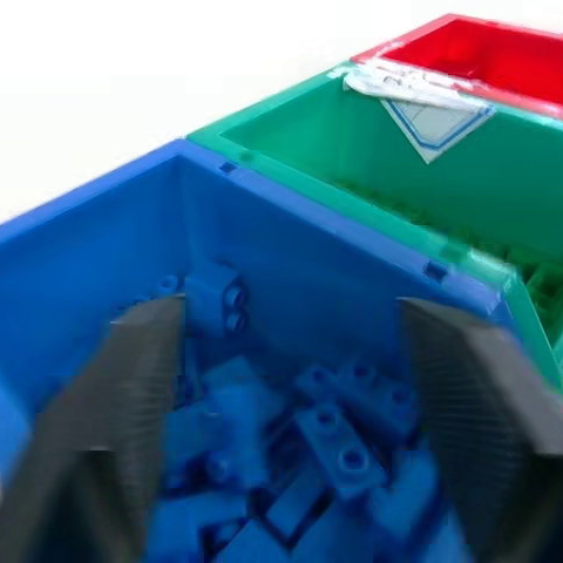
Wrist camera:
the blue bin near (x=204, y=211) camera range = 0.203 metres
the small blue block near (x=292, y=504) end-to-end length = 0.022 metres
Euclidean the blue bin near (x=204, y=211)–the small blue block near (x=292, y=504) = 0.122 metres
